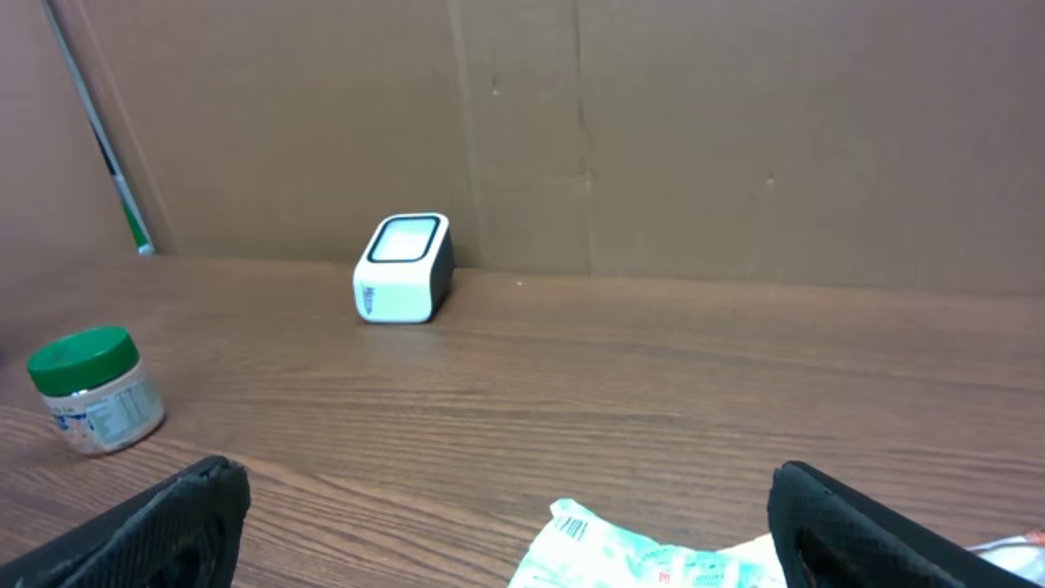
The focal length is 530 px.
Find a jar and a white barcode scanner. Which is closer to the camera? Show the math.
Jar: pixel (88, 374), depth ≈ 39.4 cm
White barcode scanner: pixel (404, 268), depth ≈ 56.3 cm
Compare the depths: 39.4 < 56.3
Closer to the camera: jar
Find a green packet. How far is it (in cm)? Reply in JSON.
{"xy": [585, 554], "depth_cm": 26.9}
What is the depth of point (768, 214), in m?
0.558
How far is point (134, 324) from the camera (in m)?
0.656
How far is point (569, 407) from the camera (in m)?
0.419
